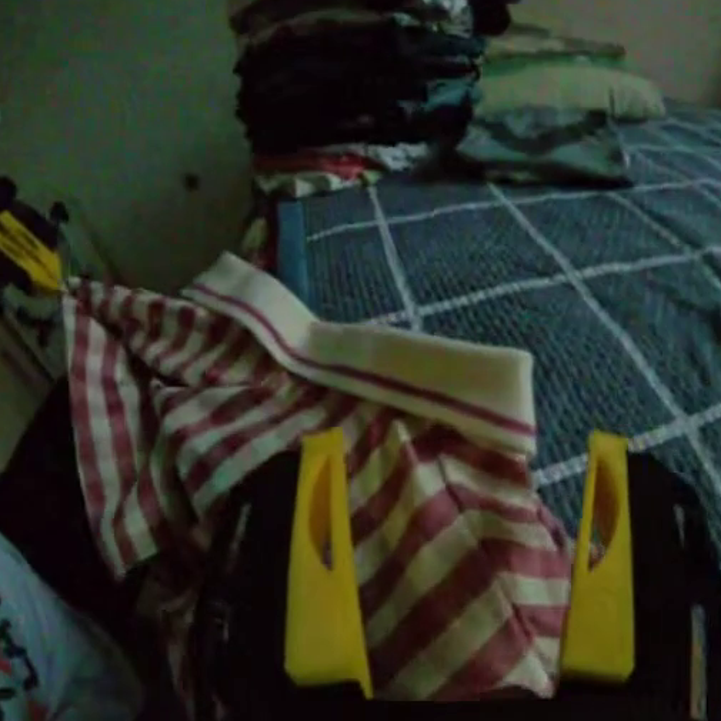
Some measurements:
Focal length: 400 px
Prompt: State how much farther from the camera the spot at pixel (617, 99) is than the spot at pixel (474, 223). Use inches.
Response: 10.0 inches

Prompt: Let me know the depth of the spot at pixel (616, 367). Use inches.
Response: 13.9 inches

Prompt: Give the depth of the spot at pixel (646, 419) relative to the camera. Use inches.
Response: 12.0 inches

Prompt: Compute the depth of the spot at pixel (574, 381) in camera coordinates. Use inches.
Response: 14.0 inches

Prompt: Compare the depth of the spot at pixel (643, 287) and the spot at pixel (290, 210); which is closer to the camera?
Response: the spot at pixel (643, 287)

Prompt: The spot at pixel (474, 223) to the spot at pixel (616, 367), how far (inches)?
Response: 13.3 inches

